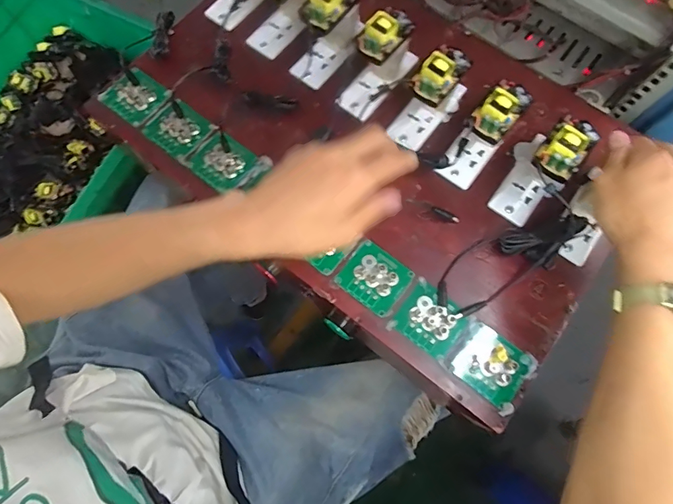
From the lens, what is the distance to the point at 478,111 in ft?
1.444

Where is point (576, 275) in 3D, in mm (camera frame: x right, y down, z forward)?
(265, 25, 495)

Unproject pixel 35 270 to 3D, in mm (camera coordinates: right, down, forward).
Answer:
(-243, 14, 348)

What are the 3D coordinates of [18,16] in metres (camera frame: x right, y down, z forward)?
(-0.641, -0.477, 0.840)

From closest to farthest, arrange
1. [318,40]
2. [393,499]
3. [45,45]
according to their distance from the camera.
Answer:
[318,40]
[45,45]
[393,499]

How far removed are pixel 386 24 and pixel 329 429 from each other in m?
0.518

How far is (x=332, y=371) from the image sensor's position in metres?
0.691

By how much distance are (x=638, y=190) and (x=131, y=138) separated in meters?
0.536

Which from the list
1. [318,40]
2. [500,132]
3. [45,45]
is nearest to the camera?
[500,132]

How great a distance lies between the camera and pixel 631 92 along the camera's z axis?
0.567 metres

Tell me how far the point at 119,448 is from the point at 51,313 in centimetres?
21.1

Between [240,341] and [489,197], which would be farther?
[240,341]

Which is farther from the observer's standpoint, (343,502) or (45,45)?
(45,45)

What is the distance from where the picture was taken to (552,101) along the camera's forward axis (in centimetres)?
56.5

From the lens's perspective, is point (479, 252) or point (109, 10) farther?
point (109, 10)

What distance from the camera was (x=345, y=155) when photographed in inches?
13.82

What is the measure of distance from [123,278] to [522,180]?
43.4 centimetres

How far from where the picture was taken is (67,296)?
366 mm

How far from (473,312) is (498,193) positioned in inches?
5.59

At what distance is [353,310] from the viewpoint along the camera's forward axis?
47.6 centimetres

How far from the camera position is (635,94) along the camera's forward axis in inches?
22.23

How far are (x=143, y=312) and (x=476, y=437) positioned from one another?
917 mm

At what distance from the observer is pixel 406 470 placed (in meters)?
1.163
